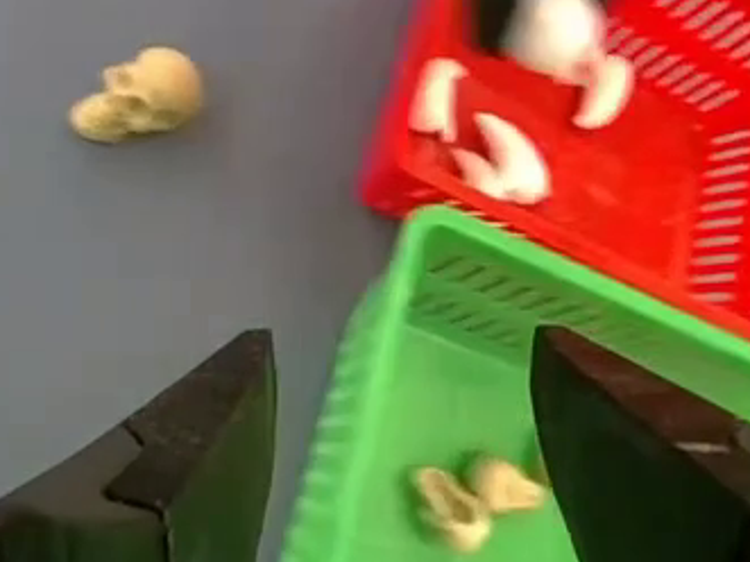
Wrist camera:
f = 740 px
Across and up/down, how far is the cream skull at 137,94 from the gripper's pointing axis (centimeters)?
Shift 6.1 cm left and 2.9 cm up.
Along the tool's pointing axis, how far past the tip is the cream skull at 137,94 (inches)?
Estimated 3.6 in.
